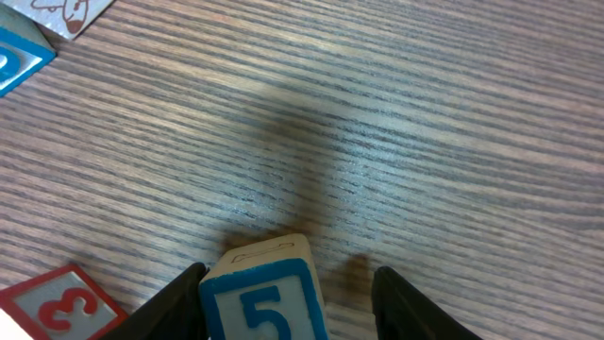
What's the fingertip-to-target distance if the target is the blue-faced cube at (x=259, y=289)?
Roughly 2.3 centimeters.
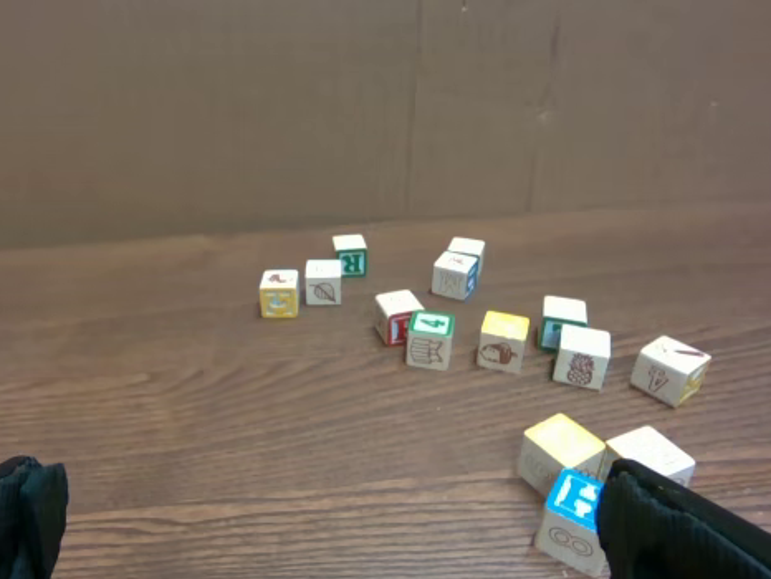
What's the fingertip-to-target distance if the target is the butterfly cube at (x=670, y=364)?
Roughly 33.0 centimeters.
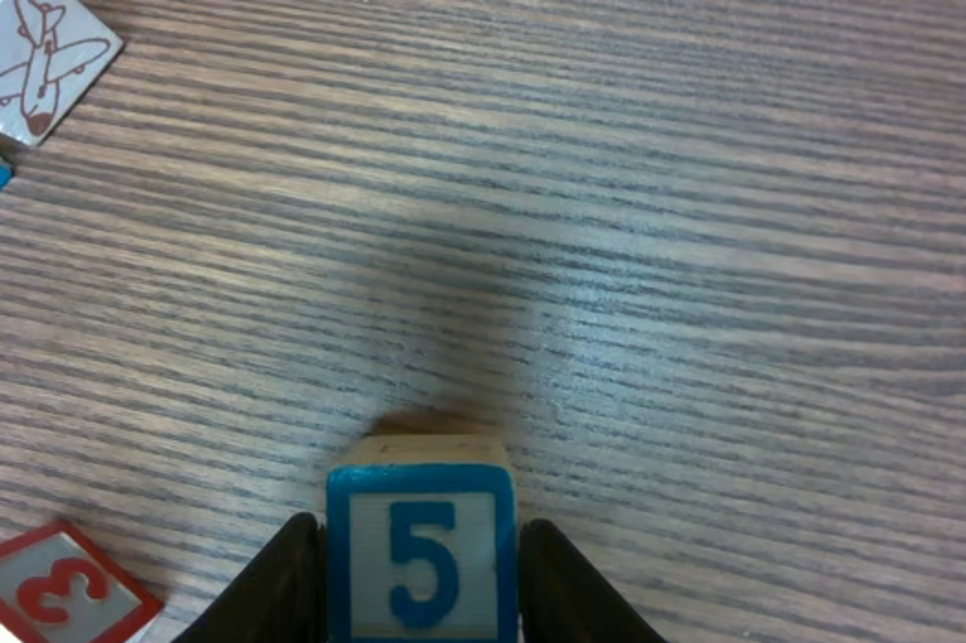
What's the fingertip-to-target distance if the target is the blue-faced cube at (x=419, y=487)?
Roughly 1.3 centimeters.
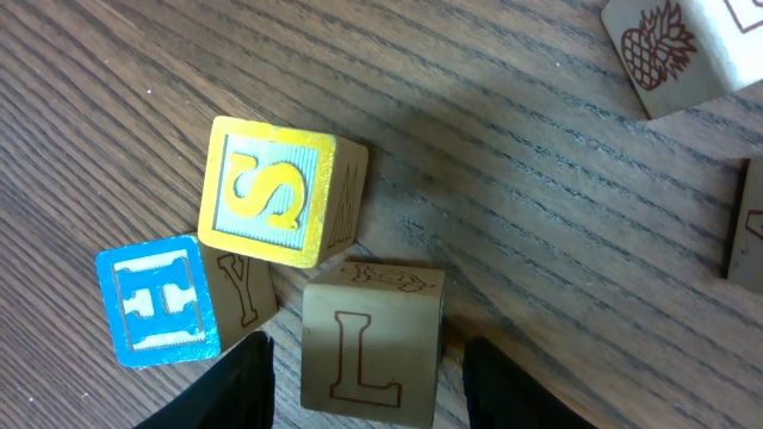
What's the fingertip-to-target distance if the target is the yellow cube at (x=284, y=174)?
Roughly 4.9 centimeters.
